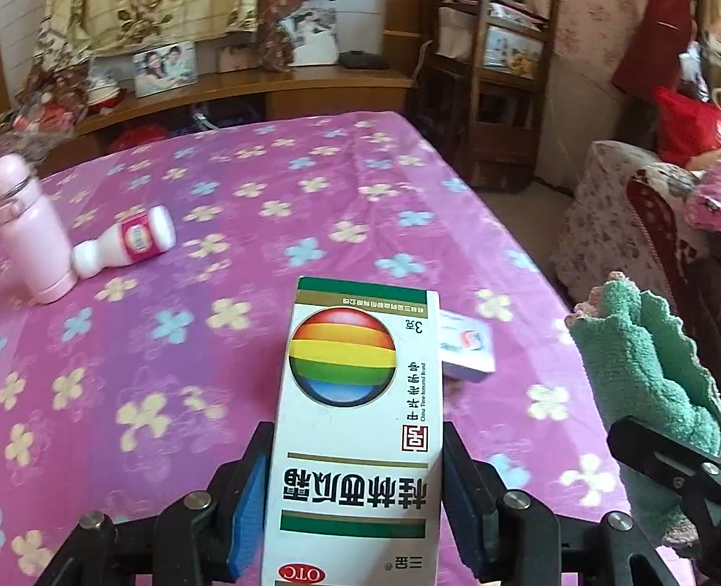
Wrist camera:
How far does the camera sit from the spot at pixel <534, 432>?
23.5 centimetres
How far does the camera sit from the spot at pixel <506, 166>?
137.4 centimetres
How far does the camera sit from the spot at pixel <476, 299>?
32.9 centimetres
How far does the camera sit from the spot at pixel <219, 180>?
47.3 centimetres
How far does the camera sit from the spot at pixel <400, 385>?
10.6 centimetres
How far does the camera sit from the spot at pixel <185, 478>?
19.5 centimetres
